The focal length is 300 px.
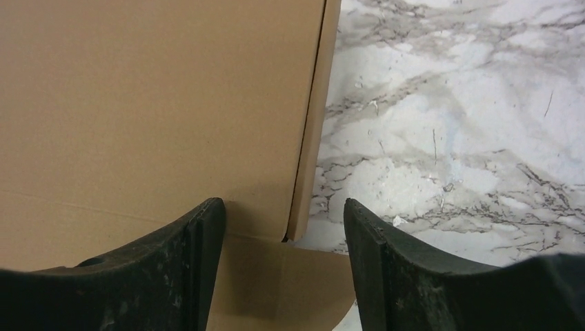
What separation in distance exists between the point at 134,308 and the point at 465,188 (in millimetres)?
218

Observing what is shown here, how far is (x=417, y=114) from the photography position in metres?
0.227

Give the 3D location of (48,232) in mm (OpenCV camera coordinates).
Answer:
(-134, 35, 161)

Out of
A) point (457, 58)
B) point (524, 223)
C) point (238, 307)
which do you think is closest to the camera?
point (238, 307)

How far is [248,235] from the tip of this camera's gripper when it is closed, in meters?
0.027

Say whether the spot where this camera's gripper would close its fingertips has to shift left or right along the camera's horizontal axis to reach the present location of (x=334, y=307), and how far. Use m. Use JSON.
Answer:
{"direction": "right", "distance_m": 0.026}

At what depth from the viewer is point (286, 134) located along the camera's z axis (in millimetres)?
165

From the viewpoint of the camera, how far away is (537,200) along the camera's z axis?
0.206 meters

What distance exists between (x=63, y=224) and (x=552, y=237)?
30.5 centimetres

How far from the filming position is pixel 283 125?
0.166m

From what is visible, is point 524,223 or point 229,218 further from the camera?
point 524,223

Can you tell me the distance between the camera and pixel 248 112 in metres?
0.167

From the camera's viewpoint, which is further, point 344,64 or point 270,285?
point 344,64

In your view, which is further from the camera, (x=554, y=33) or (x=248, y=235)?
(x=554, y=33)

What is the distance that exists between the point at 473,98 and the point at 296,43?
14.3 cm

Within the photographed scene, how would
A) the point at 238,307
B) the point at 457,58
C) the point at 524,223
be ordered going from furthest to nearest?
1. the point at 457,58
2. the point at 524,223
3. the point at 238,307

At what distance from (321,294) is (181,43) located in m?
0.162

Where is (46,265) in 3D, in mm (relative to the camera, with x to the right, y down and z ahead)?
(-133, 53, 159)

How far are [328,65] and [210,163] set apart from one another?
9.4 cm

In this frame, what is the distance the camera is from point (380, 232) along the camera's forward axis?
9.7 centimetres

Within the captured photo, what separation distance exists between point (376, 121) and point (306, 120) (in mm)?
84

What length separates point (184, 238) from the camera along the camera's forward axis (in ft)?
0.316

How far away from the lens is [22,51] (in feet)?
0.581

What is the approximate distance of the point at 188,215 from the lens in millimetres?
117

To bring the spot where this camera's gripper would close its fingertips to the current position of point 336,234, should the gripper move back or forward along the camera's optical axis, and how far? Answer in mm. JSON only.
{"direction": "forward", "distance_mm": 75}

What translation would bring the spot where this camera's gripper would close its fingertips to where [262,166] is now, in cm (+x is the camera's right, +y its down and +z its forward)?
(-1.2, -1.9, 1.3)

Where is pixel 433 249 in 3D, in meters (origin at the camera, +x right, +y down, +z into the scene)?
(0.038, 0.023, 0.082)
